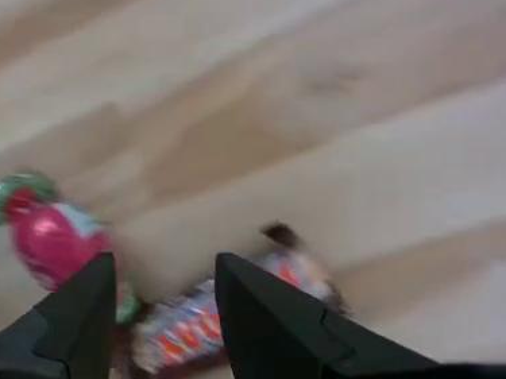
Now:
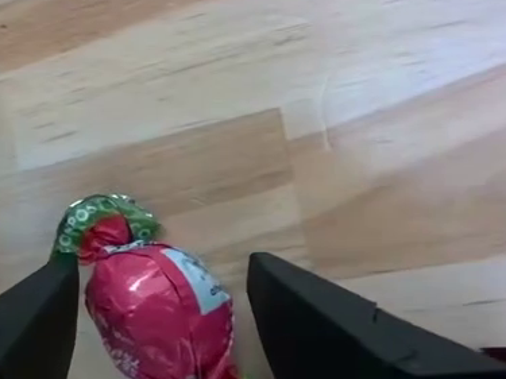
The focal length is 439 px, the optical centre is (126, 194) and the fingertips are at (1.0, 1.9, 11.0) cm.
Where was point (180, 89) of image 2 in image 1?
[49, 98]
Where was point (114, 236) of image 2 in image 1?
[26, 202]
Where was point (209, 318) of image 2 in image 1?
[90, 242]
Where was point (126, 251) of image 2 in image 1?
[34, 210]
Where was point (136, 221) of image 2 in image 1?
[38, 190]
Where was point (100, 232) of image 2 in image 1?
[16, 201]
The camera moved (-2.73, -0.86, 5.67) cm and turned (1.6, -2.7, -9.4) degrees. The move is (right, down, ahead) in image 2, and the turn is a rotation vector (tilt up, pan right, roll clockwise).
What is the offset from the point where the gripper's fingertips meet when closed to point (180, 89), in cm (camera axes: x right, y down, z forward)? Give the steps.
Same point in image 1: (49, 98)
Lens distortion: small
Without the rotation = (49, 98) rotated by (-1.6, 2.7, 9.4) degrees = (86, 102)
Shift in x = 86 − 180 = -94 px
Pixels from centre = 86 − 126 = -40 px
Depth = (focal length × move right − pixels from centre × move ahead) / shift = (439 × (-2.73) − (-40) × 5.67) / (-94) = (-1198.47 − (-226.8)) / (-94) = -971.67 / (-94) = 10.3 cm
Right of the camera = (x − centre x) × depth / focal length = (180 − 126) × 10.3 / 439 = 1.3 cm
Down from the camera = (y − centre y) × depth / focal length = (89 − 194) × 10.3 / 439 = -2.5 cm
From the fingertips = (right, down, depth) − fingertips = (1.3, -2.5, 10.3) − (1.0, 1.9, 11.0) = (0.3, -4.4, -0.7) cm
If I closed now, would that point be between the fingertips? no
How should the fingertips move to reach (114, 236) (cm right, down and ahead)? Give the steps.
Same point in image 1: (26, 202)
Lens distortion: small
Without the rotation = (26, 202) rotated by (-1.6, 2.7, 9.4) degrees = (46, 199)
Shift in x = 46 − 114 = -68 px
Pixels from centre = 46 − 126 = -80 px
Depth = (focal length × move right − pixels from centre × move ahead) / shift = (439 × (-2.73) − (-80) × 5.67) / (-68) = (-1198.47 − (-453.6)) / (-68) = -744.87 / (-68) = 11.0 cm
Right of the camera = (x − centre x) × depth / focal length = (114 − 126) × 11.0 / 439 = -0.3 cm
Down from the camera = (y − centre y) × depth / focal length = (236 − 194) × 11.0 / 439 = 1.1 cm
From the fingertips = (right, down, depth) − fingertips = (-0.3, 1.1, 11.0) − (1.0, 1.9, 11.0) = (-1.3, -0.8, 0.0) cm
If I closed now, would that point be between the fingertips? yes
